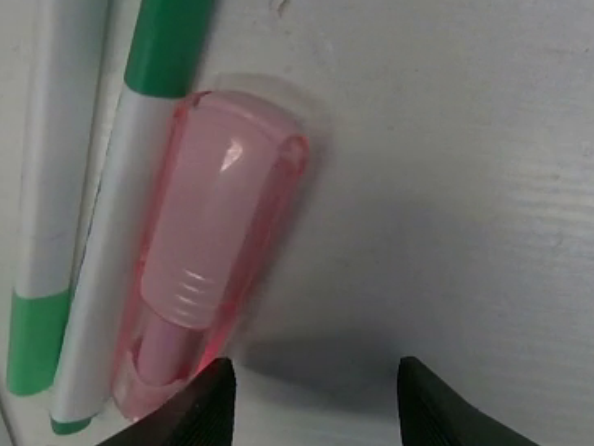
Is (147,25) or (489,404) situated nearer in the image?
(147,25)

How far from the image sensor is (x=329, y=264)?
0.142m

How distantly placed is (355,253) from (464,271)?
0.94 inches

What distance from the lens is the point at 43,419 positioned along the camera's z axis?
0.173m

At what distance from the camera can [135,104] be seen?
5.06 inches

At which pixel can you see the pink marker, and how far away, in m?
(209, 233), 0.133 m

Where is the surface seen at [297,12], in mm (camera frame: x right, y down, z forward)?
(0, -40, 125)

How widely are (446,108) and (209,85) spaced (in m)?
0.048

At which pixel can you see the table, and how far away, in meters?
[570, 127], 0.123 meters

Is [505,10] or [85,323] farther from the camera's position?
[85,323]

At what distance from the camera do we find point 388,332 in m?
0.145

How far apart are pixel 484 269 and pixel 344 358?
39 mm

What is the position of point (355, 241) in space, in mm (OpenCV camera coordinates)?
(13, 4, 139)

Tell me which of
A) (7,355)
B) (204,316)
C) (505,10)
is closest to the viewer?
(505,10)

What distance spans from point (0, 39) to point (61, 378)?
0.079 m

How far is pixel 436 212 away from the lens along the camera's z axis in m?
0.134

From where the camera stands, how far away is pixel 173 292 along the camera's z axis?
141mm

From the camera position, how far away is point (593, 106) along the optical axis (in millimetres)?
121

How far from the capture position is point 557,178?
12.7cm
